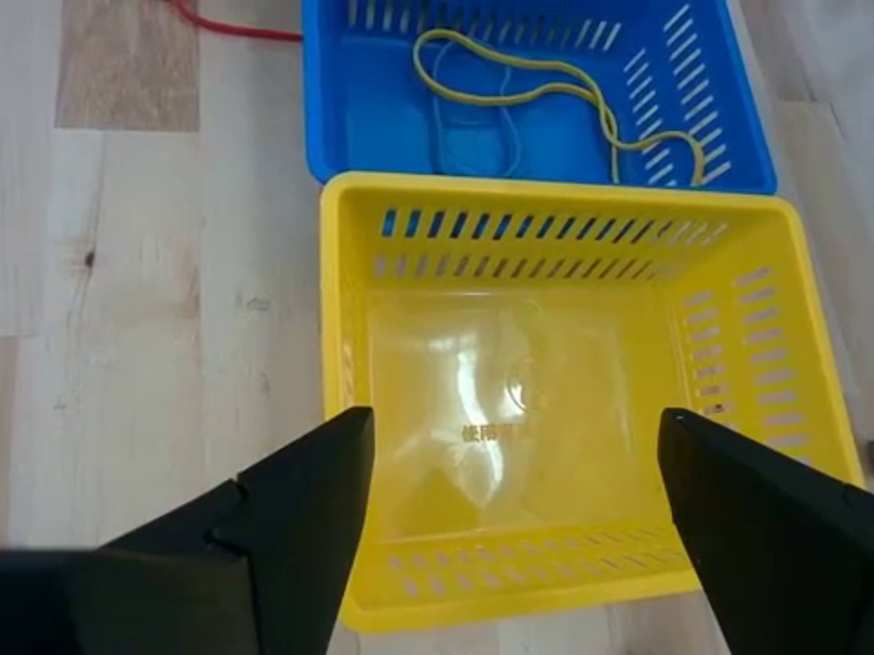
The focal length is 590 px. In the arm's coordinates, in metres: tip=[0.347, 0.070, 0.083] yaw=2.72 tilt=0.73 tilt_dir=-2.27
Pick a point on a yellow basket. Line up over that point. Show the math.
Yellow basket: pixel (547, 310)
Where the gripper would land: (427, 477)
Offset right in the picture ~ 0.044 m
Offset up in the picture ~ 0.061 m
Picture right, in the arm's axes = (cos(yaw), sin(yaw)) = (cos(2.72), sin(2.72)) = (-0.912, 0.409)
Picture up, in the arm's axes = (-sin(yaw), cos(yaw)) = (-0.409, -0.912)
Move = offset right * picture right + offset up * picture up = 0.044 * (-0.912, 0.409) + 0.061 * (-0.409, -0.912) = (-0.065, -0.038) m
Target = tip + move = (0.347, 0.070) + (-0.065, -0.038) = (0.282, 0.032) m
Length of the move = sqrt((-0.065)**2 + (-0.038)**2) = 0.075 m
Already lined up (within 0.02 m)? 0.075 >= 0.02, so no
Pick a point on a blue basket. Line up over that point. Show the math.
Blue basket: pixel (656, 48)
Where the gripper would land: (427, 477)
Offset right in the picture ~ 0.088 m
Offset up in the picture ~ 0.172 m
Picture right, in the arm's axes = (cos(yaw), sin(yaw)) = (cos(2.72), sin(2.72)) = (-0.912, 0.409)
Picture up, in the arm's axes = (-sin(yaw), cos(yaw)) = (-0.409, -0.912)
Move = offset right * picture right + offset up * picture up = 0.088 * (-0.912, 0.409) + 0.172 * (-0.409, -0.912) = (-0.151, -0.121) m
Target = tip + move = (0.347, 0.070) + (-0.151, -0.121) = (0.196, -0.051) m
Length of the move = sqrt((-0.151)**2 + (-0.121)**2) = 0.193 m
Already lined up (within 0.02 m)? 0.193 >= 0.02, so no
